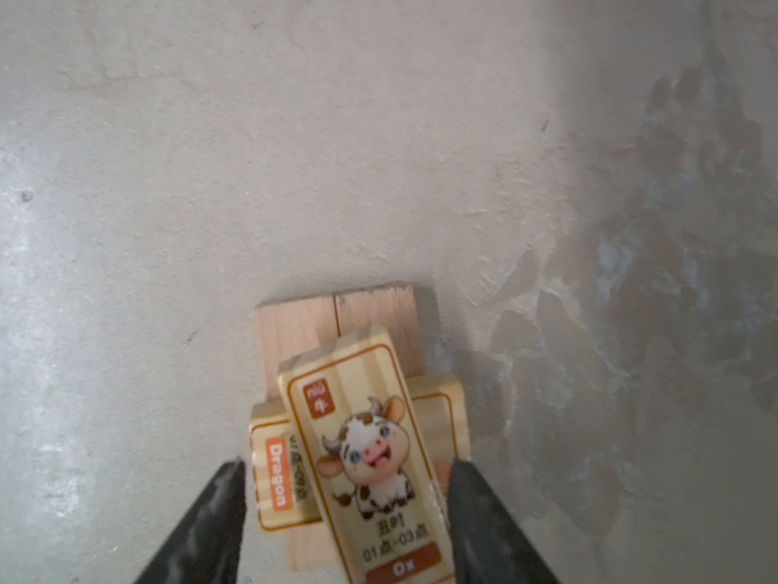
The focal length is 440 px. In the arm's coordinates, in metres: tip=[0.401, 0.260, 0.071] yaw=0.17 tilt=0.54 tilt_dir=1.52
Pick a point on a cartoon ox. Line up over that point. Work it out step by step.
Cartoon ox: pixel (369, 450)
Spot straight below the gripper: (337, 475)
Error right in the image ≈ 0.008 m
Error up in the image ≈ 0.006 m
Image right, in the arm's axes = (cos(yaw), sin(yaw)) = (cos(0.17), sin(0.17)) = (0.986, 0.169)
Image up, in the arm's axes = (-sin(yaw), cos(yaw)) = (-0.169, 0.986)
Move = error right · image right + error up · image up = 0.008 · (0.986, 0.169) + 0.006 · (-0.169, 0.986) = (0.007, 0.007) m
New position = tip + move = (0.401, 0.260) + (0.007, 0.007) = (0.408, 0.267) m
Distance to move = √(0.007² + 0.007²) = 0.010 m
Lined up before the move (within 0.02 m)? 0.010 < 0.02, so yes
